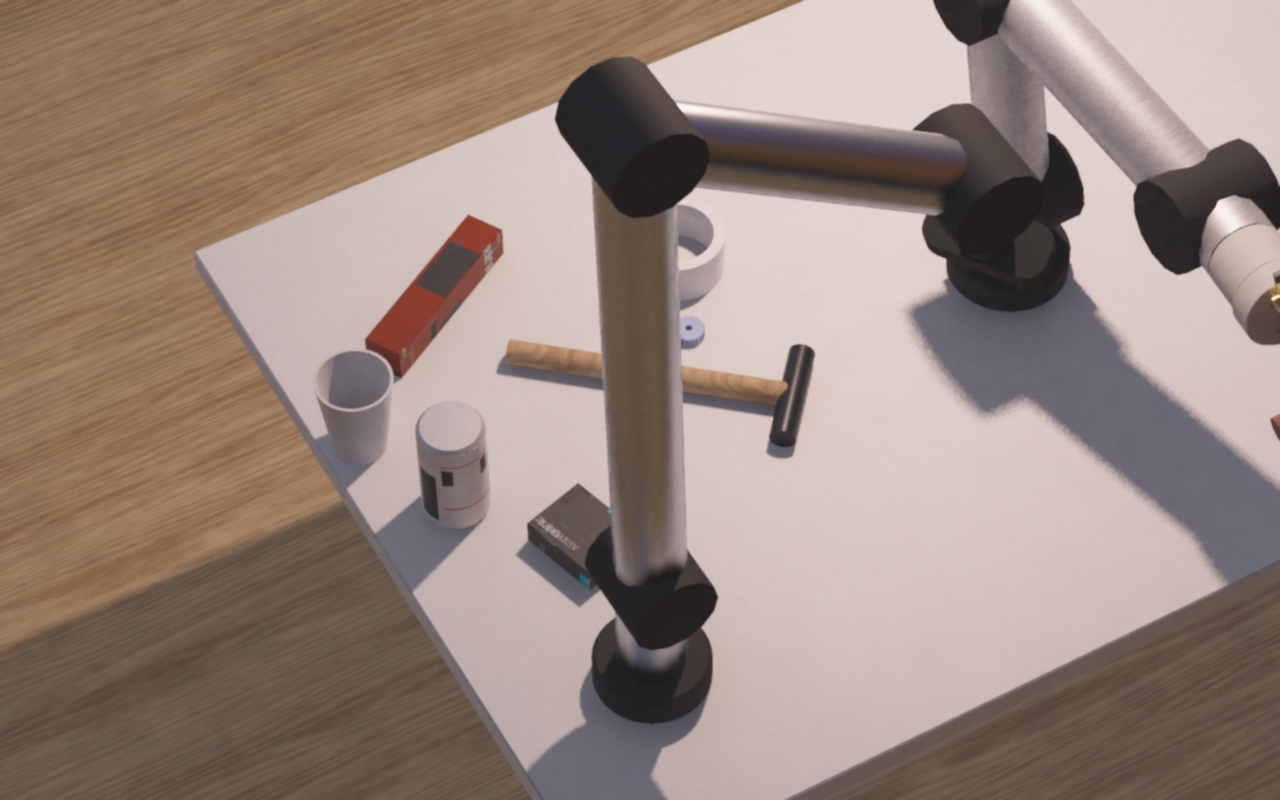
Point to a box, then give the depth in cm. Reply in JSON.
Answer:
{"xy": [436, 294], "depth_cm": 369.5}

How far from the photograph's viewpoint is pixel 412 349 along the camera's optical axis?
367.0cm

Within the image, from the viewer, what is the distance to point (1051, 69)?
3.449 metres

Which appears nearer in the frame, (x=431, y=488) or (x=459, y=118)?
(x=431, y=488)

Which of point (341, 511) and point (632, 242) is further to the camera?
point (341, 511)

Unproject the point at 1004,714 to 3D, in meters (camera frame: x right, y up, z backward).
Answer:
(0.414, -0.357, -4.220)

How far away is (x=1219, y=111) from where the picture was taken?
3889 millimetres

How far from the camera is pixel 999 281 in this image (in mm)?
3702

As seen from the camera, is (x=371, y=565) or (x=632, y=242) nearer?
(x=632, y=242)

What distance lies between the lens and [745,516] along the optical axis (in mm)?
3568

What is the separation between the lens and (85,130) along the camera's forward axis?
479.1cm

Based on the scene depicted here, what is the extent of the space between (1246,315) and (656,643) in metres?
0.600

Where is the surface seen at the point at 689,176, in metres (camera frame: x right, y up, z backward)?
(0.038, 0.172, -2.859)

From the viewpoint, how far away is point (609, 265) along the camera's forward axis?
2949mm

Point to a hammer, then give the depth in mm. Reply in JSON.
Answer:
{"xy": [697, 380], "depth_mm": 3643}

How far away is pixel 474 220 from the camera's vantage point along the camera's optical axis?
3.755m

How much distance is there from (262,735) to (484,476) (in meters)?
0.805

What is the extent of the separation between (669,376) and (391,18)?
1.940m

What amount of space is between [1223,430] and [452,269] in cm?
77.8
